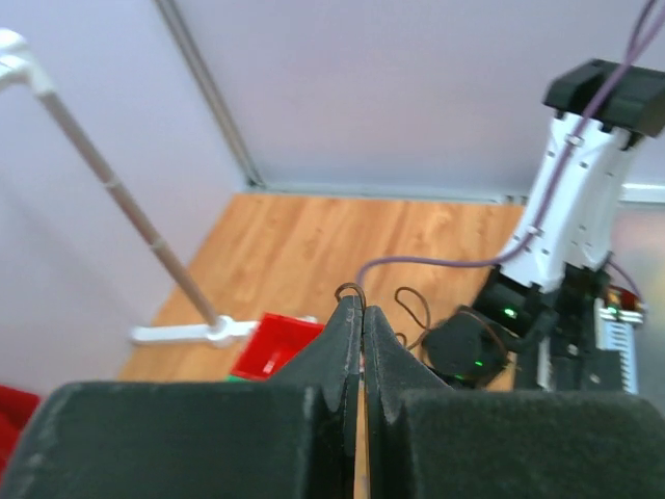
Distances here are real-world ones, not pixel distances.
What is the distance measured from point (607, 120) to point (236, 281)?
0.744m

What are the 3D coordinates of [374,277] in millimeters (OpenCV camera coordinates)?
(82, 53, 863)

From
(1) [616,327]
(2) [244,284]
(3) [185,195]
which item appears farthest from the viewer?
(3) [185,195]

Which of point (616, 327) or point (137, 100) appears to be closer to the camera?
point (616, 327)

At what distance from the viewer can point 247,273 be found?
957 millimetres

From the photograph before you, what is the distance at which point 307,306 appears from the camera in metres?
0.860

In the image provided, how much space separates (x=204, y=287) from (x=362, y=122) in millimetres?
485

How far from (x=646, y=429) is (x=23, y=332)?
0.846m

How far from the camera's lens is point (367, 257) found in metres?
0.903

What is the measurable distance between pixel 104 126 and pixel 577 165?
0.754 meters

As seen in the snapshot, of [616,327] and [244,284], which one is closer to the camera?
[616,327]

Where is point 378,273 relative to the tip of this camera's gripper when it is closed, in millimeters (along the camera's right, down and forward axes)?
(81, 27, 717)

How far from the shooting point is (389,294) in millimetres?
829

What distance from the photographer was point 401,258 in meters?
0.870

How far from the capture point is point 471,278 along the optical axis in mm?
804

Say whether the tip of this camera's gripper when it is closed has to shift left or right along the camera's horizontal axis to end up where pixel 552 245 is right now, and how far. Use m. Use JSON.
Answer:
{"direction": "right", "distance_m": 0.214}

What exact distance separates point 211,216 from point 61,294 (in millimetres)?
392

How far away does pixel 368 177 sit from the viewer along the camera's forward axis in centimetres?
108.0

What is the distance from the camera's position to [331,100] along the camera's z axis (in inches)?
37.12

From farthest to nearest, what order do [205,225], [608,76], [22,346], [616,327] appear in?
[205,225]
[22,346]
[616,327]
[608,76]

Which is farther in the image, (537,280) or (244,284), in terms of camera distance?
(244,284)

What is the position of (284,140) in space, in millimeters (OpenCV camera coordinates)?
(-113, -257, 1078)

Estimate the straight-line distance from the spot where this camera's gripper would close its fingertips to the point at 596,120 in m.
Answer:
0.383

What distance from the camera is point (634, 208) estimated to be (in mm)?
804

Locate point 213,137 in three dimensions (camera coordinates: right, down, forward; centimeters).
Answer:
(-27.6, -26.0, 107.0)

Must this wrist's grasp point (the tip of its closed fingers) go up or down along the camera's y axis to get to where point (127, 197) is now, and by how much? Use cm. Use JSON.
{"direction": "up", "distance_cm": 9.0}

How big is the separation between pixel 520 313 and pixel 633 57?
28.5 cm
